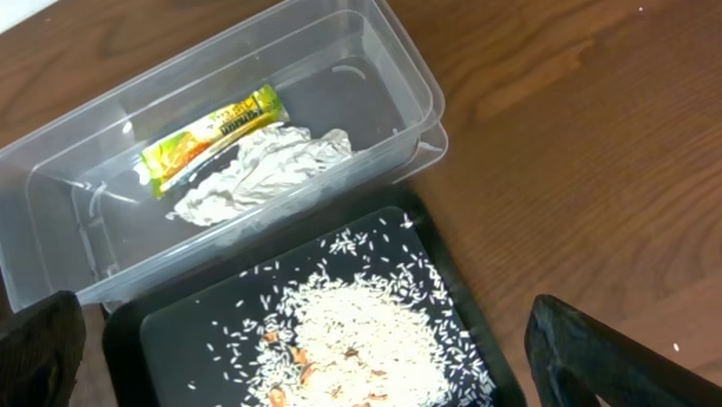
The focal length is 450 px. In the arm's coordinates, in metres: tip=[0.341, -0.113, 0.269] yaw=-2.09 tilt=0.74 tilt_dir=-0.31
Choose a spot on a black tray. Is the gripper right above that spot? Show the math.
Black tray: pixel (166, 321)
Going straight down, the gripper lands at: (364, 312)
Offset right in the image: about -0.166 m
Offset up in the image: about -0.010 m
Image right, in the arm's axes = (cos(yaw), sin(yaw)) = (cos(-2.09), sin(-2.09)) = (-0.496, -0.868)
Image up, in the arm's axes = (-sin(yaw), cos(yaw)) = (0.868, -0.496)
Move = offset right * image right + offset up * image up = -0.166 * (-0.496, -0.868) + (-0.010) * (0.868, -0.496) = (0.074, 0.149) m
Target = tip + move = (0.341, -0.113) + (0.074, 0.149) = (0.415, 0.036) m
Distance to move = sqrt(0.074^2 + 0.149^2) = 0.166 m
Lined up (within 0.02 m)? 0.166 >= 0.02, so no
